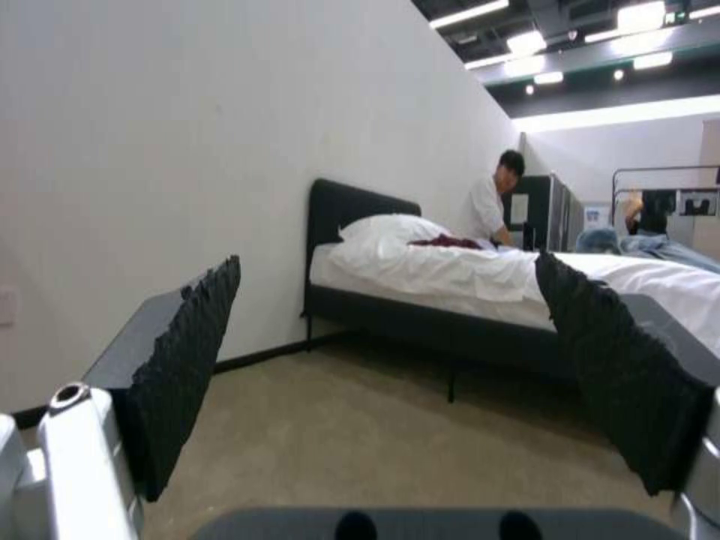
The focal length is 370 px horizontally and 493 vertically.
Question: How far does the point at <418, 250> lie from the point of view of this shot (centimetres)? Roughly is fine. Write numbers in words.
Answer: one hundred ninety-two centimetres

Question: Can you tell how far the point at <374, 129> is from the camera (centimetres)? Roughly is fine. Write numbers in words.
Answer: two hundred seventy-six centimetres

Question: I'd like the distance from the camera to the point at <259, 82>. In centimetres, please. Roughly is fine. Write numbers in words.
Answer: one hundred ninety-two centimetres

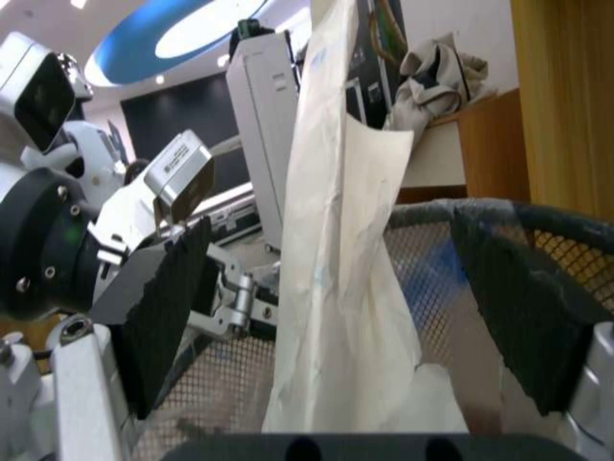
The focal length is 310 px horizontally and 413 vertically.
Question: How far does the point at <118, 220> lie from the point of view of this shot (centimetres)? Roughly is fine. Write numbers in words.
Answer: seventeen centimetres

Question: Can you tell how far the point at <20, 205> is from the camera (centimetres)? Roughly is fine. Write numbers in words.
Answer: sixteen centimetres

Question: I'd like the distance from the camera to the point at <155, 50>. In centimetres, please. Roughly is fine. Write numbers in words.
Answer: five hundred sixty-four centimetres

